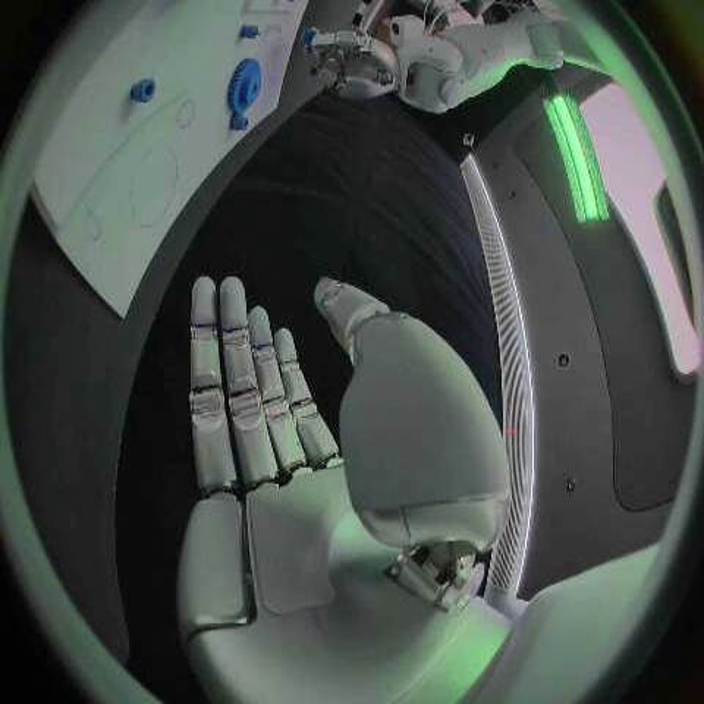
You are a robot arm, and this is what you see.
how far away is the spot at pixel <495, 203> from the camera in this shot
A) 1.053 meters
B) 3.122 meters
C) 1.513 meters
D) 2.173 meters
C) 1.513 meters
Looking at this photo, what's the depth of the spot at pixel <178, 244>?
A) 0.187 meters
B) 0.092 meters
A) 0.187 meters
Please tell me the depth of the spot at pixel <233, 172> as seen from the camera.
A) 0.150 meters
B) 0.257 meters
B) 0.257 meters
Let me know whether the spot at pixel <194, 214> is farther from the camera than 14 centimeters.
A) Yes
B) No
A) Yes
